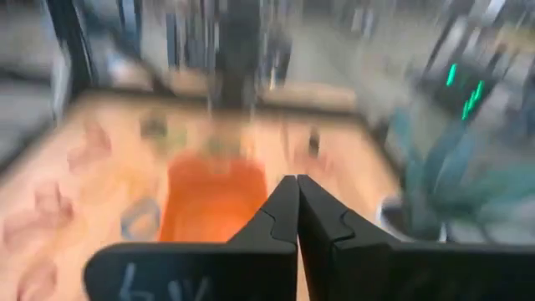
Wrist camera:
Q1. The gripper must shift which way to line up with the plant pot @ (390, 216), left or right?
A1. right

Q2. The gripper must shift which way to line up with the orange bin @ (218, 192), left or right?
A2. left

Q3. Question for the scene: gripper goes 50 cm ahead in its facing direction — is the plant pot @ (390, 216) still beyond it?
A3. no

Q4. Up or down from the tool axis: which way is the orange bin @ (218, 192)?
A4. down

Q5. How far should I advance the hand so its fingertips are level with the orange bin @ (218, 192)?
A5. 30.8 cm

